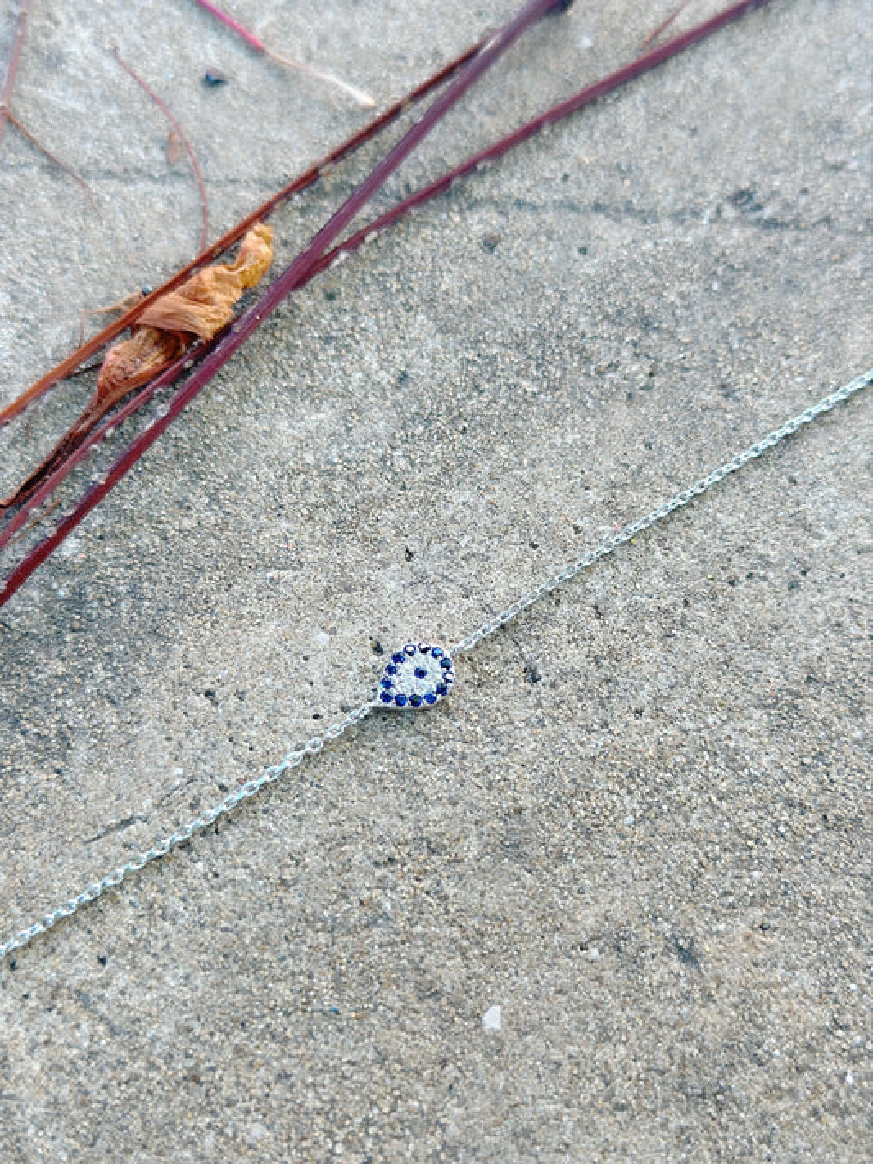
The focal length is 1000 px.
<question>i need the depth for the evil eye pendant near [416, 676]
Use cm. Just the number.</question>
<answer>10.1</answer>
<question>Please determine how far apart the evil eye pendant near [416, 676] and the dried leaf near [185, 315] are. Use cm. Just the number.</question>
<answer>4.6</answer>
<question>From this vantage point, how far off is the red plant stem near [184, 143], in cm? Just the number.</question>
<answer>11.9</answer>
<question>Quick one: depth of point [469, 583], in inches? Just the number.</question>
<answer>4.2</answer>
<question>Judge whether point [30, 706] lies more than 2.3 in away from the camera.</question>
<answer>yes</answer>
